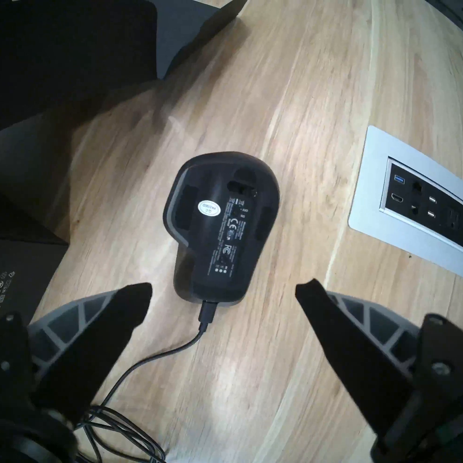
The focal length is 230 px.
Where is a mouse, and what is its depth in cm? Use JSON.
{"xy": [218, 226], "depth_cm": 15.8}
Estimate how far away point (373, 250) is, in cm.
20.9
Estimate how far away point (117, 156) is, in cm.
20.7
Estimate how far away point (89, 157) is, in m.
0.205
